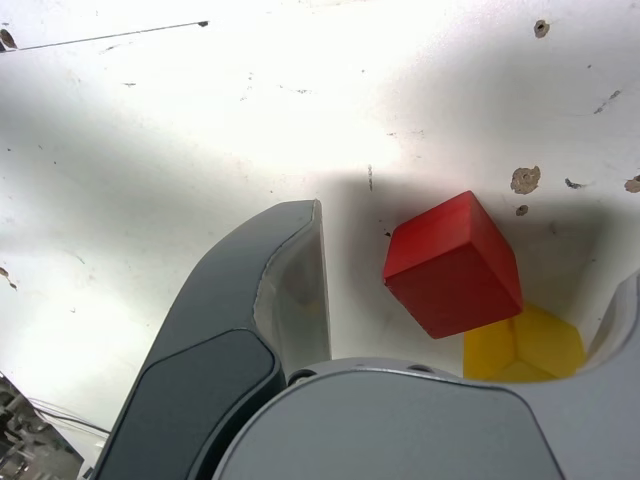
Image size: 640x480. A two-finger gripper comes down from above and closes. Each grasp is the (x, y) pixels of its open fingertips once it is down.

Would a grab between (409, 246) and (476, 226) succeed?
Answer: No

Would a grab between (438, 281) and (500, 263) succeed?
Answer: No

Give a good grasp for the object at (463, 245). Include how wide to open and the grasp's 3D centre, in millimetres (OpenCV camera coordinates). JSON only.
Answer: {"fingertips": [[380, 288], [550, 204]], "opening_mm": 86, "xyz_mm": [61, 5, 175]}

